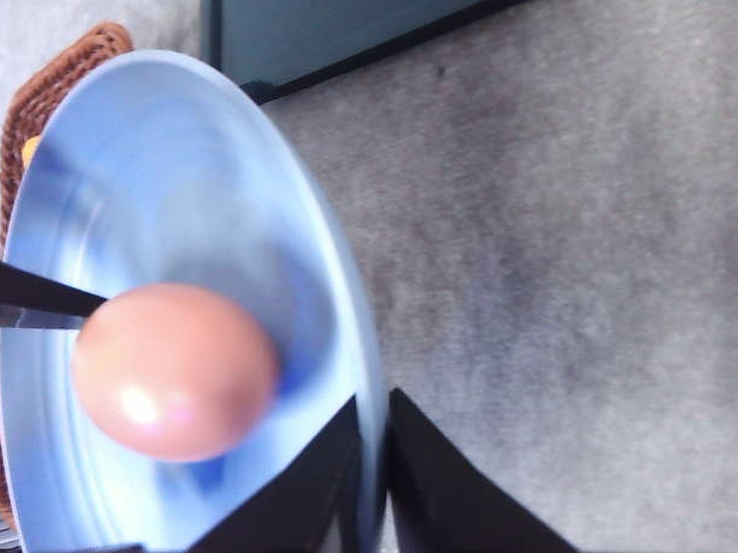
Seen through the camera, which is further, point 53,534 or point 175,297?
point 53,534

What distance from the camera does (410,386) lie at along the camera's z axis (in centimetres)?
21.6

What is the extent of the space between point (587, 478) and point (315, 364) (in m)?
0.095

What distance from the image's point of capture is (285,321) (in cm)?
15.0

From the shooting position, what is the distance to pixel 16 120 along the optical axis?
0.384 m

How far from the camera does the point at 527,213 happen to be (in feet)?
0.603

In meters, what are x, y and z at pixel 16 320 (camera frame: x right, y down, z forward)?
(-0.117, 0.014, 0.182)

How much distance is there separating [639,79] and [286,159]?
0.387 feet

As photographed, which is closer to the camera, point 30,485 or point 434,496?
point 434,496

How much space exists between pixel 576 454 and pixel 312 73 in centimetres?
19.2

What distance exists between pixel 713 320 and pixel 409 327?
0.105 meters

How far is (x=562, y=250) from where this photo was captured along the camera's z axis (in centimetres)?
17.5

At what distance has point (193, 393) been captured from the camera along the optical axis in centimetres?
13.7

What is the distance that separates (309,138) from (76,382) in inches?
6.13

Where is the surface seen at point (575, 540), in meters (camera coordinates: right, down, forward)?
(0.065, 0.083, 0.170)

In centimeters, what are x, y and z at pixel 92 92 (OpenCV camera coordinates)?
(-8.4, -5.6, 16.7)

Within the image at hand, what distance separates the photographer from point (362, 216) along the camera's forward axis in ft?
0.775

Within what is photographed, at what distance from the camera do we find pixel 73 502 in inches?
8.13

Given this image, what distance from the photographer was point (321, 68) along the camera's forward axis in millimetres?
244

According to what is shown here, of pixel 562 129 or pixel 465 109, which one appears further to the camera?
pixel 465 109

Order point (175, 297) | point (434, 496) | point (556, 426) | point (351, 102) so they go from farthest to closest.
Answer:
1. point (351, 102)
2. point (556, 426)
3. point (175, 297)
4. point (434, 496)

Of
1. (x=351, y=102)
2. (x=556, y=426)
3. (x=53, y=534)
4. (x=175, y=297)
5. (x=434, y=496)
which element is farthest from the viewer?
(x=351, y=102)

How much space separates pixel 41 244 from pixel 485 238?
0.553ft
